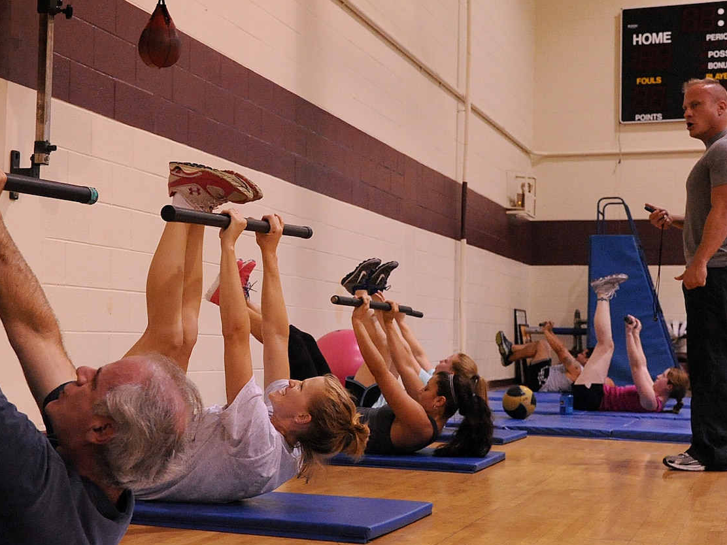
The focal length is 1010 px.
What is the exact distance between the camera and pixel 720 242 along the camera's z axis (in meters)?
5.03

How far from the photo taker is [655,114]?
1299cm

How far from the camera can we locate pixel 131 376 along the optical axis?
199cm

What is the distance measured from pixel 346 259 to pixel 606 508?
3.90 metres

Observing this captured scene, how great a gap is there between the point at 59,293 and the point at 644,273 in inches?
310

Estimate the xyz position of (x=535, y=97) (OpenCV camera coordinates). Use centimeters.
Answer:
(228, -234, 1371)

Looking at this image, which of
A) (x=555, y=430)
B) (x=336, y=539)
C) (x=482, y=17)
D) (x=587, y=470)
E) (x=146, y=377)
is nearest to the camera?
(x=146, y=377)

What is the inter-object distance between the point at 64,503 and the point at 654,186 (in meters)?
12.0

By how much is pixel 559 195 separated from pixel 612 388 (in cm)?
518

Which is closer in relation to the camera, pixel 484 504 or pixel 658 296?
pixel 484 504

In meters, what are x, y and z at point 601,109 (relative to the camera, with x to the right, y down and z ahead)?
(3.07, -2.11, 13.42)

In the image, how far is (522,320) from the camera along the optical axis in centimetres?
1318

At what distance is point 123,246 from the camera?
5.03m

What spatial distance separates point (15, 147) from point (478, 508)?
250 centimetres

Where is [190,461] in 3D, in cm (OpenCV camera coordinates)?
(-62, 68, 360)

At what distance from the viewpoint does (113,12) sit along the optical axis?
5030mm

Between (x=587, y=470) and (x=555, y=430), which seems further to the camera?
(x=555, y=430)

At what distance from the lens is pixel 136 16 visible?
5.23 metres

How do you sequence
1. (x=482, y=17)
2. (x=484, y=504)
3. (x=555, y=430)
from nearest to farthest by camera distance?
(x=484, y=504), (x=555, y=430), (x=482, y=17)

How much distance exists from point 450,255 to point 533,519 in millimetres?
6668

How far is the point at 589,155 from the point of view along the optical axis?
1347 cm

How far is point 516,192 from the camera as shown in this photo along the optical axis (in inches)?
501

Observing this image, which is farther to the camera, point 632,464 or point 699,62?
point 699,62
